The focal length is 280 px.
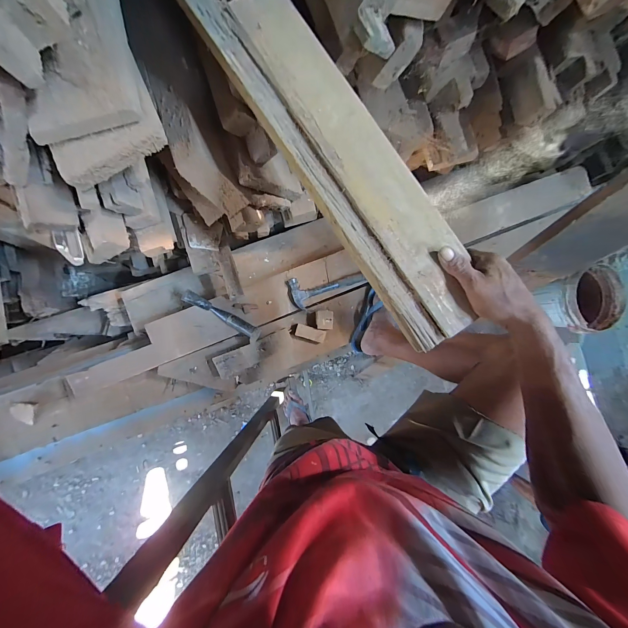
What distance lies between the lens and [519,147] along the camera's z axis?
671mm

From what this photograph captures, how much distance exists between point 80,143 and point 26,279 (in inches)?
28.75

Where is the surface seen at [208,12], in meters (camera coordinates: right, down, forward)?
(-0.154, -0.439, 0.405)

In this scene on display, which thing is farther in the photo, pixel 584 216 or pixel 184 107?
pixel 184 107

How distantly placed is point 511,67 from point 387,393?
199.3 cm

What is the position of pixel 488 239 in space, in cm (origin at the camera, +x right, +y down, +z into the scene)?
(63.3, -27.1, 100.7)

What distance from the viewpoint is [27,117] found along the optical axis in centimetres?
40.5

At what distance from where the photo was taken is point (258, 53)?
1.287ft

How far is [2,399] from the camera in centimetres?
79.9

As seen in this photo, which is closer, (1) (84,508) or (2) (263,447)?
(2) (263,447)

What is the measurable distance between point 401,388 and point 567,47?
6.562 ft

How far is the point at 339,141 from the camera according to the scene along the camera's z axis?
388 mm

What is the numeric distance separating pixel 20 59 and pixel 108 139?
11.9 cm

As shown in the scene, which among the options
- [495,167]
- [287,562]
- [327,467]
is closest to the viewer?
[287,562]

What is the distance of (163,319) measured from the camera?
75.7cm

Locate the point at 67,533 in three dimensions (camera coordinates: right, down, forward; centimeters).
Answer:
(-165.8, 148.1, 187.3)

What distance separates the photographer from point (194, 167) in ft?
1.803

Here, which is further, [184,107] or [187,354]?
[187,354]

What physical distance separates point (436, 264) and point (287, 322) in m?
0.534

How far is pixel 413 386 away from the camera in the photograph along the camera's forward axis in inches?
88.73

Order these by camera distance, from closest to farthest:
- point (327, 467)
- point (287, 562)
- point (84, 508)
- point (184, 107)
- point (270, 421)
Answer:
1. point (287, 562)
2. point (327, 467)
3. point (184, 107)
4. point (270, 421)
5. point (84, 508)

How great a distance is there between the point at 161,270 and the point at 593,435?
1.084m

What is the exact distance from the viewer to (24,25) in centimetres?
33.0
